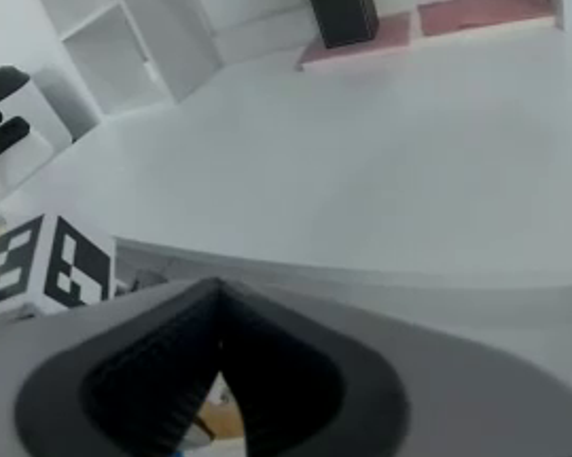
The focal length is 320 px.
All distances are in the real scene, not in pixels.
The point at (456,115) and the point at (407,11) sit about 38.9 cm from each other.
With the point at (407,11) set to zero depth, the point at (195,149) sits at -9.1 cm.
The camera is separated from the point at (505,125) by 26.1 cm.
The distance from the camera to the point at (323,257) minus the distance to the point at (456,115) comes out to -5.3 cm.
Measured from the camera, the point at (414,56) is 41.1 cm away.
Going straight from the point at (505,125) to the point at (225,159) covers 30.4 cm.
